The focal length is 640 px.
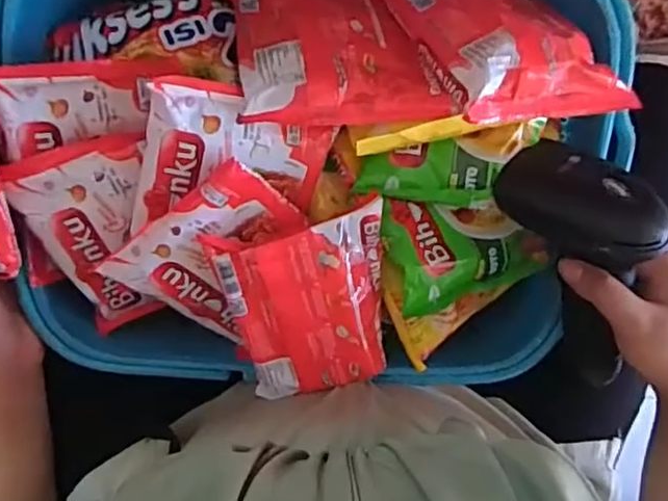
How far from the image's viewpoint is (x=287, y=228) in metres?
0.392

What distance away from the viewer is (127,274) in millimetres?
387

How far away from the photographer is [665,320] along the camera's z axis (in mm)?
375

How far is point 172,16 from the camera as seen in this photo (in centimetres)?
41.0

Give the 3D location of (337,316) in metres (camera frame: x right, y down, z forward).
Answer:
(0.002, 0.042, 0.399)

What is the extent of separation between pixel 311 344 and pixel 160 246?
0.112 meters

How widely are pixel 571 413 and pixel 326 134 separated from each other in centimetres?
34.7

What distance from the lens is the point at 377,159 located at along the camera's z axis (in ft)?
1.312

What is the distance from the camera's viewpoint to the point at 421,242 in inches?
16.02

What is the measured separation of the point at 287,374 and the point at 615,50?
0.284 metres

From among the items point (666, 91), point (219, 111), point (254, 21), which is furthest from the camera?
point (666, 91)

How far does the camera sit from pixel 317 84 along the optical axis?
36.4 cm

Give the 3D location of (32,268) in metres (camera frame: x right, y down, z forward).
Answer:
(-0.198, 0.012, 0.410)

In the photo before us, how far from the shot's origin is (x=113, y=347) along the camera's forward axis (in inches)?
17.61

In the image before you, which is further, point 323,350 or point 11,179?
point 323,350

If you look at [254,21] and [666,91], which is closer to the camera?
[254,21]

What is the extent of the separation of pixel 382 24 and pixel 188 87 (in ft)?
0.417

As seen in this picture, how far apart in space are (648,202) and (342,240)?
16.7cm

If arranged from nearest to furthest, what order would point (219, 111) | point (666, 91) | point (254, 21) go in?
point (219, 111) < point (254, 21) < point (666, 91)

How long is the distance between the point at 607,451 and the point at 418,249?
9.15 inches

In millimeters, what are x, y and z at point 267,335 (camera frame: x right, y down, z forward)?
(-43, 54, 402)

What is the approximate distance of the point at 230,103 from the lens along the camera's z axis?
0.361 metres
